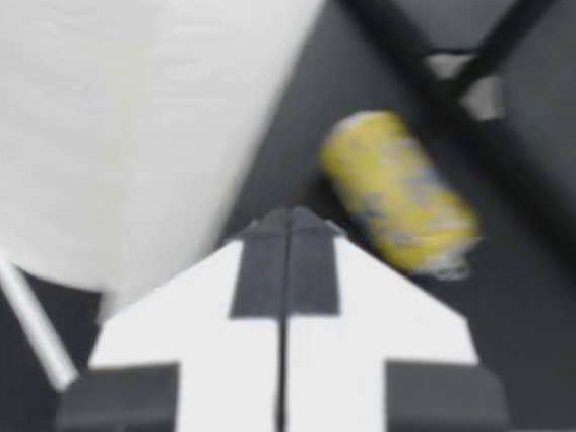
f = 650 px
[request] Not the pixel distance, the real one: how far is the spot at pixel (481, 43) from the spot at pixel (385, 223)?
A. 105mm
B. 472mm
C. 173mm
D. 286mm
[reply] D
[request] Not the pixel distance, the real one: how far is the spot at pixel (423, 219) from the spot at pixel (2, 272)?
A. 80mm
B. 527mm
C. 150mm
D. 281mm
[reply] D
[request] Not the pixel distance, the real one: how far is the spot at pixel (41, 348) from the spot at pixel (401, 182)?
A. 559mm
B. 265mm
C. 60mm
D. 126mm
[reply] B
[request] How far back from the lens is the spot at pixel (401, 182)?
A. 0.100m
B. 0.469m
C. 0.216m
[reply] B
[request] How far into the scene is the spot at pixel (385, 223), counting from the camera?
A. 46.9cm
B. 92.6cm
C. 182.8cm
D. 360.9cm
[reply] A
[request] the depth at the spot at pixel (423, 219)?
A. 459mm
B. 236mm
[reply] A
